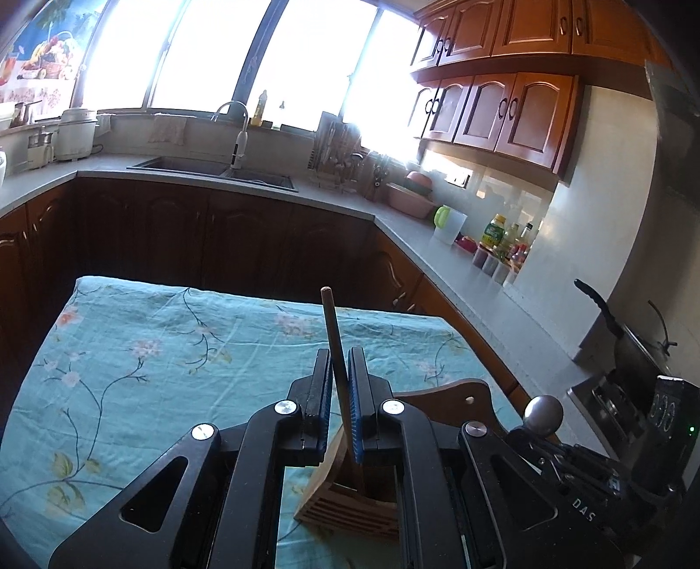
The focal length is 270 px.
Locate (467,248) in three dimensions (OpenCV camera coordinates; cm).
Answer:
(64.2, -19.1, 120.7)

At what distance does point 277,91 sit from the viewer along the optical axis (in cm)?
134.8

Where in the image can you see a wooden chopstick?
(334, 346)

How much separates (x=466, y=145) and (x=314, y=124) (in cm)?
98.0

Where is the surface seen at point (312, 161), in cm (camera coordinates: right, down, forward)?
(-13.0, -67.1, 132.8)

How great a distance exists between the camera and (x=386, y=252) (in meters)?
1.039

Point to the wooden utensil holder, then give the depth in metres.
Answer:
(350, 504), 0.132 metres

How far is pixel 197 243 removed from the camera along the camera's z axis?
104.4 centimetres

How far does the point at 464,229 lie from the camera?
1334 mm

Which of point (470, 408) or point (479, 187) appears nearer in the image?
point (470, 408)

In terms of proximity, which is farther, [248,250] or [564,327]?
[248,250]

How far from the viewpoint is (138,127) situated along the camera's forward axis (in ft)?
3.488

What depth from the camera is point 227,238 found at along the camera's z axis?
1.071m

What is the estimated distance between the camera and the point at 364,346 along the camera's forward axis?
44.5 centimetres

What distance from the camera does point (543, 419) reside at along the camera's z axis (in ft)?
0.475

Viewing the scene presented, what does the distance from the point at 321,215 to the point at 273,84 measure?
1.044 m

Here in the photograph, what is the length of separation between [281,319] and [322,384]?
357 mm

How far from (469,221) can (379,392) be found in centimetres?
146.5

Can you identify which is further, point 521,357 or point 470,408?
point 521,357
